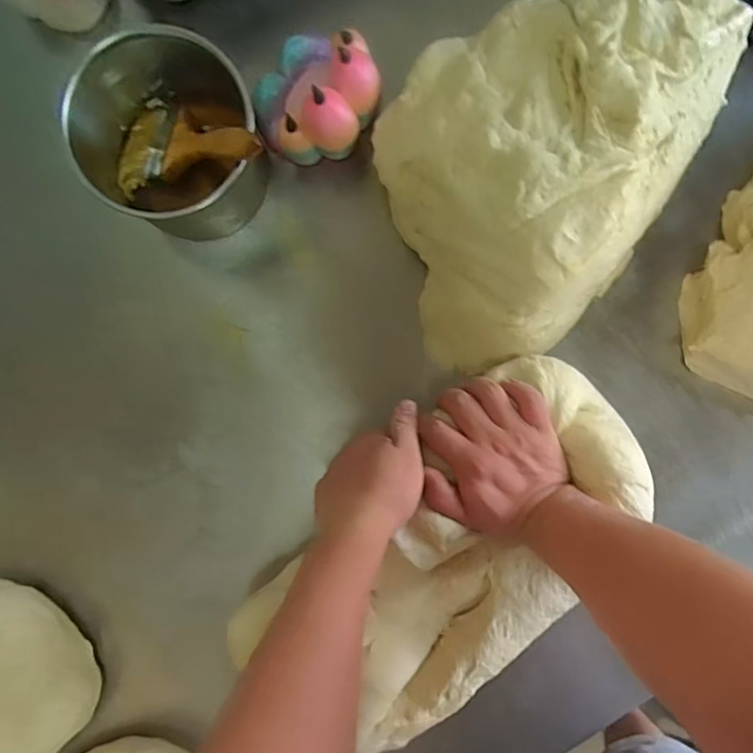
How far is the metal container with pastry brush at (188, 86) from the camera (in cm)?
49.8
